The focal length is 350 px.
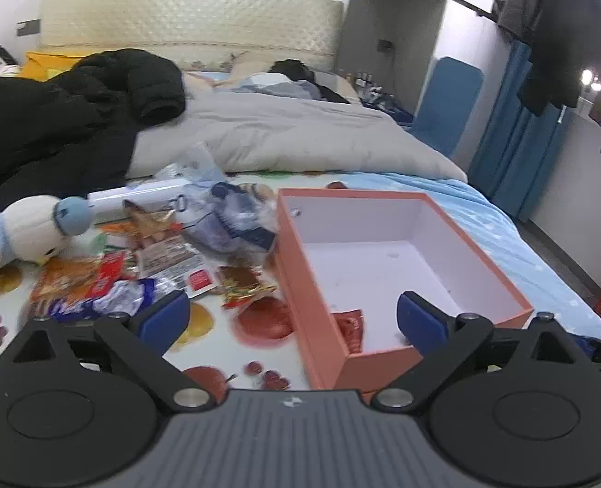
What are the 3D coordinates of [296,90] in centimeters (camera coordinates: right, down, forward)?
(-1.6, -62.2, 130.5)

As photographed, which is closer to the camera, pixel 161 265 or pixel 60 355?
pixel 60 355

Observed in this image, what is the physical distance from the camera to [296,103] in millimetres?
1188

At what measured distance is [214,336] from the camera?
0.449 m

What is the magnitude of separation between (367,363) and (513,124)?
2391 millimetres

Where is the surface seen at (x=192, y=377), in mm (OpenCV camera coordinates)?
(-131, 166, 389)

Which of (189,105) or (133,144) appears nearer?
(133,144)

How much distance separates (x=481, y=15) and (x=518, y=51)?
42.2 centimetres

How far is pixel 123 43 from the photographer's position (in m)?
1.468

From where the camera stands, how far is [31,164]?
540mm

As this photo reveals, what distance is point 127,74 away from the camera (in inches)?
29.56

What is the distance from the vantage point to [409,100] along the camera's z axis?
194.3 cm

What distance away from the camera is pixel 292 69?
155.5cm

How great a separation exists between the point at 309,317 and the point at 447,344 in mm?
347

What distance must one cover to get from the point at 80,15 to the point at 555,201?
10.449 ft

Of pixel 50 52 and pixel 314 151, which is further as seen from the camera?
pixel 50 52

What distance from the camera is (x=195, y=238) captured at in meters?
0.593

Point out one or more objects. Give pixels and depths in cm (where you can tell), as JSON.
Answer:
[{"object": "black jacket", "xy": [64, 133], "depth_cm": 57.7}, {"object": "plush duck", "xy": [18, 235], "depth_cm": 39.1}, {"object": "grey duvet", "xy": [295, 138], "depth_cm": 89.0}, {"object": "orange box", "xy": [308, 294], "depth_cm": 41.9}, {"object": "red snack packet", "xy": [347, 326]}]
